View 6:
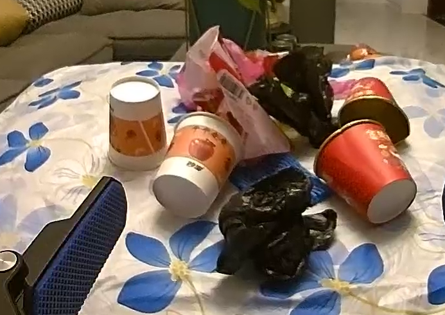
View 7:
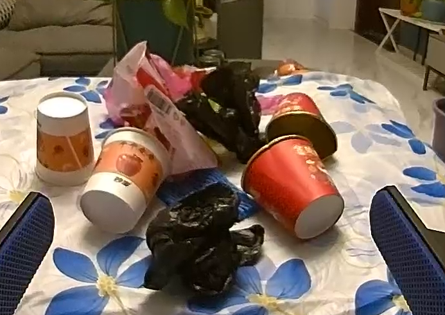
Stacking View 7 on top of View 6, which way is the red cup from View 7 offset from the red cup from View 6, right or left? left
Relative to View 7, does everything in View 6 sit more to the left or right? right
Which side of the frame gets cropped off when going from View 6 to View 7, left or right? left
